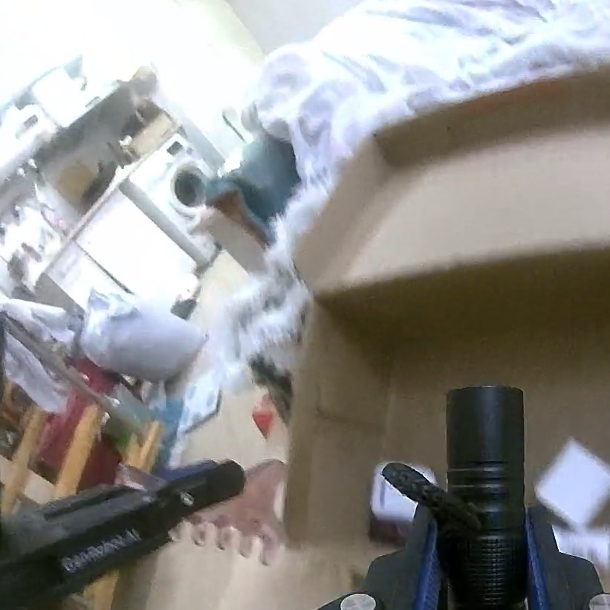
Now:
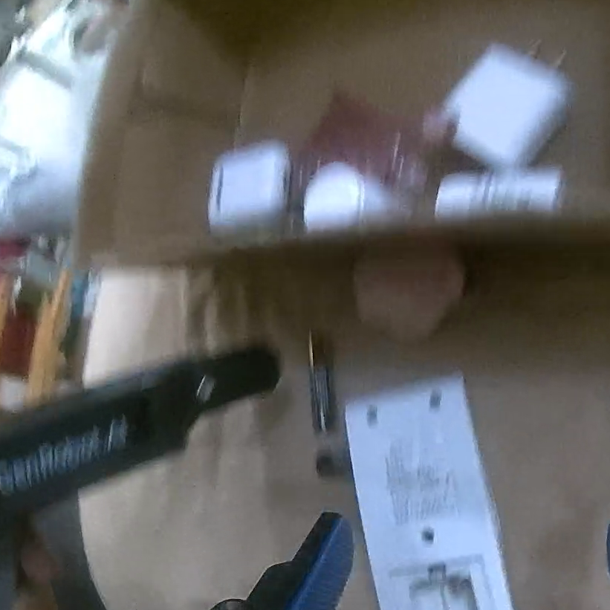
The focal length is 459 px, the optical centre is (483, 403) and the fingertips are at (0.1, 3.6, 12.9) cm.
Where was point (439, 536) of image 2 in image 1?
out of view
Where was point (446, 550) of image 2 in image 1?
out of view
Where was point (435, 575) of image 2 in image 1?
out of view
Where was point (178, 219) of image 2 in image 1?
[348, 518]
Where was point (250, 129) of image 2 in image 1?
[395, 438]
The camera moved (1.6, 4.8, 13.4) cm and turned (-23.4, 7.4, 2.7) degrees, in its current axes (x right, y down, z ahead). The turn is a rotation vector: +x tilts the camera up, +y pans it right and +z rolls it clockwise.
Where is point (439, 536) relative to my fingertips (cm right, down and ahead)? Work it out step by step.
In image 1: out of view, so can't triangulate
Estimated depth ≈ 14.3 cm
Right of the camera ≈ -1.4 cm
Down from the camera ≈ 4.3 cm
From the fingertips = (right, down, depth) - fingertips = (-1.4, 4.3, 14.3) - (0.1, 3.6, 12.9) = (-1.5, 0.7, 1.4) cm
Would the fingertips close on that exact spot? maybe
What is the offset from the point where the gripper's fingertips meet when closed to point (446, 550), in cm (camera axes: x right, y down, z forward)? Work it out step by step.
In image 1: out of view, so can't triangulate
Estimated depth ≈ 14.2 cm
Right of the camera ≈ -1.2 cm
Down from the camera ≈ 4.7 cm
From the fingertips = (right, down, depth) - fingertips = (-1.2, 4.7, 14.2) - (0.1, 3.6, 12.9) = (-1.3, 1.1, 1.3) cm
Would the fingertips close on that exact spot? maybe
